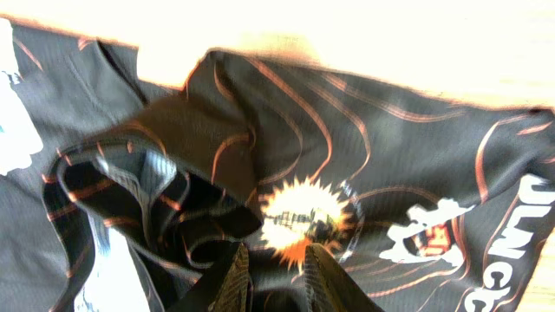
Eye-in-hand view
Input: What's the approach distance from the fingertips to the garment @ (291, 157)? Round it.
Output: 0.04 meters from the fingertips.
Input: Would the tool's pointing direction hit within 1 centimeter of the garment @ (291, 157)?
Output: no
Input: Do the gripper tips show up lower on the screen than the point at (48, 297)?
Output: No.
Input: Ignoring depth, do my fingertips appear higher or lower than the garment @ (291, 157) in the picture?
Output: In the picture, the fingertips appear lower than the garment @ (291, 157).
